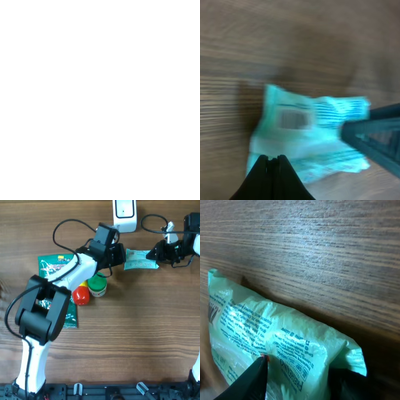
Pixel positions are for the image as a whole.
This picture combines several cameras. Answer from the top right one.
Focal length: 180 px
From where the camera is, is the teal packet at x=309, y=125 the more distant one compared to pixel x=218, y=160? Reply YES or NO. YES
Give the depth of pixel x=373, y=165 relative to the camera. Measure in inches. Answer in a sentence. In camera coordinates, pixel x=373, y=165 has a depth of 10.1 in.
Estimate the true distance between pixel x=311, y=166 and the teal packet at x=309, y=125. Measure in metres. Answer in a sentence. The distance of pixel x=311, y=166 from the teal packet at x=309, y=125 is about 0.034 m.
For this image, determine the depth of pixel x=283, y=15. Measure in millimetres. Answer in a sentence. Relative to the camera, pixel x=283, y=15 sits at a depth of 152 mm.
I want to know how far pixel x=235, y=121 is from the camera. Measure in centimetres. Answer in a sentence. The depth of pixel x=235, y=121 is 12.3 cm.
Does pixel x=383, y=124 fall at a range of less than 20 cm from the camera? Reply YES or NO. YES
